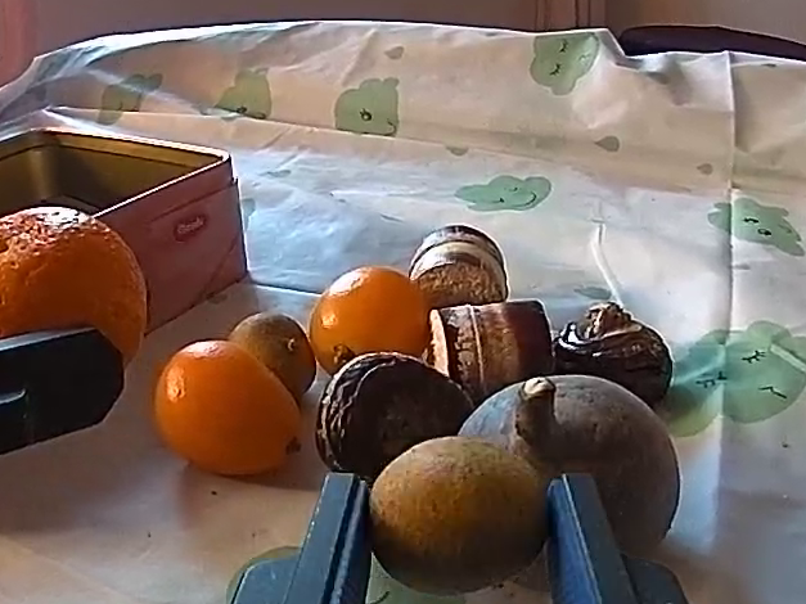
Q1. With the origin at the orange seen at (45,267) and x increasing to the right in the image, is the brownish round fruit seen at (459,522)'s x coordinate negative or positive?
A1. positive

Q2. If the arm was aimed at the brownish round fruit seen at (459,522) but stopped at the orange seen at (45,267), on which side of its target did it miss, right or left?
A2. left

